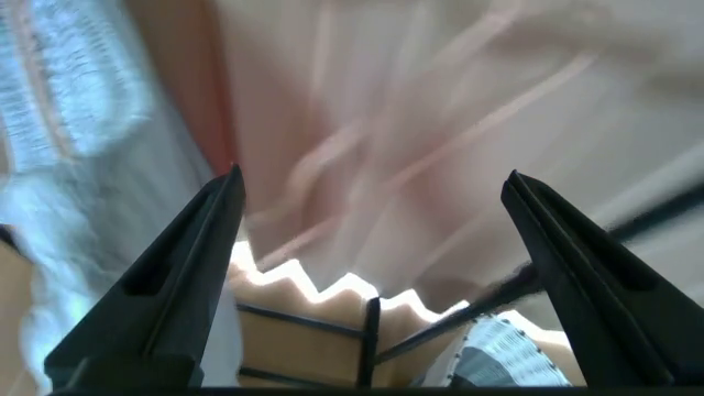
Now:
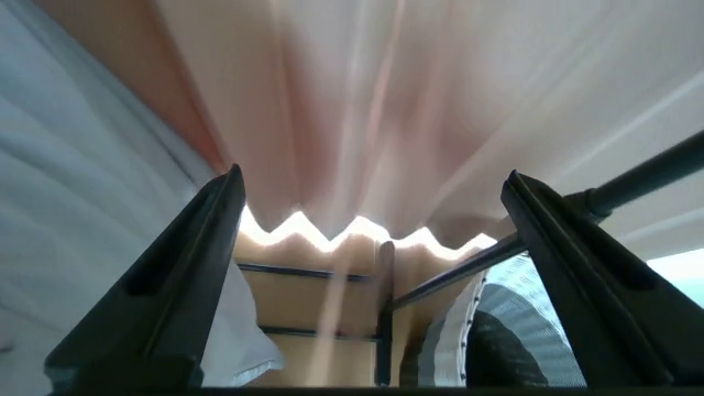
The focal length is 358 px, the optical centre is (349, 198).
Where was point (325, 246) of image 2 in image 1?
[314, 297]
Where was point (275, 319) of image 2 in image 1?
[260, 362]
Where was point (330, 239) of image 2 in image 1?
[320, 291]
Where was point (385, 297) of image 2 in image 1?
[367, 353]
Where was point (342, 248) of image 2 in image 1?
[330, 300]
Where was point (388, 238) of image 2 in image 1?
[376, 295]
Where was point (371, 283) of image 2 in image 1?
[355, 337]
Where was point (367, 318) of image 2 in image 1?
[349, 372]
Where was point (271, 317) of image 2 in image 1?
[256, 359]
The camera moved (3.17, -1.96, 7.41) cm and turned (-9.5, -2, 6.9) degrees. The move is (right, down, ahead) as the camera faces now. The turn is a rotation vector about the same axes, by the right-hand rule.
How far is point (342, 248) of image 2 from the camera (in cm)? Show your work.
Same point in image 1: (330, 300)
Lens distortion: small
With the camera's turn undone = (330, 300) rotated by (9.5, 2, -6.9) degrees = (351, 239)
Parallax in x = 351 - 342 = 9 px, too small to triangulate
Depth by eye ~ 103.1 cm
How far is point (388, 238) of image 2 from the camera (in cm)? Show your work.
Same point in image 1: (376, 295)
Lens distortion: small
With the camera's turn undone = (376, 295) rotated by (9.5, 2, -6.9) degrees = (395, 229)
Parallax in y = 229 - 238 = -9 px, too small to triangulate
Depth by eye ~ 106.1 cm
